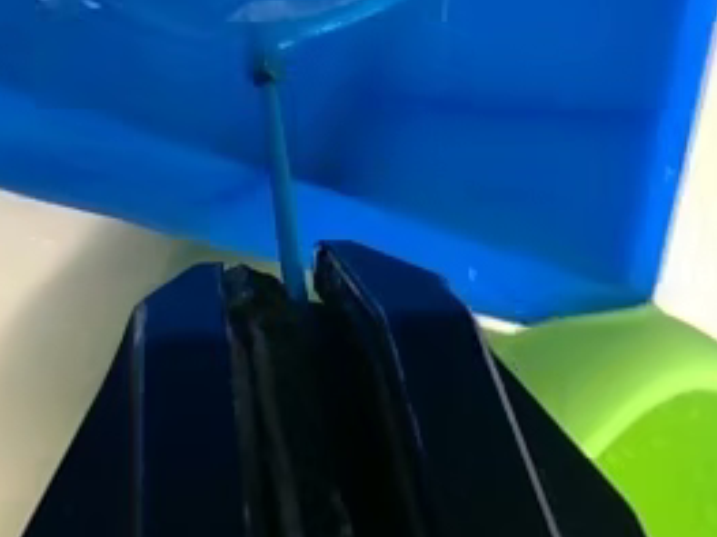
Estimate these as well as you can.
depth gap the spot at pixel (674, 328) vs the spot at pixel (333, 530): 12.7 cm
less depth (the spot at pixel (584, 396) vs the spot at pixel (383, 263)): the spot at pixel (383, 263)
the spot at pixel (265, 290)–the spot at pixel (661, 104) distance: 13.6 cm
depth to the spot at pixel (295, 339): 7.9 cm
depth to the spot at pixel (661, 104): 20.1 cm
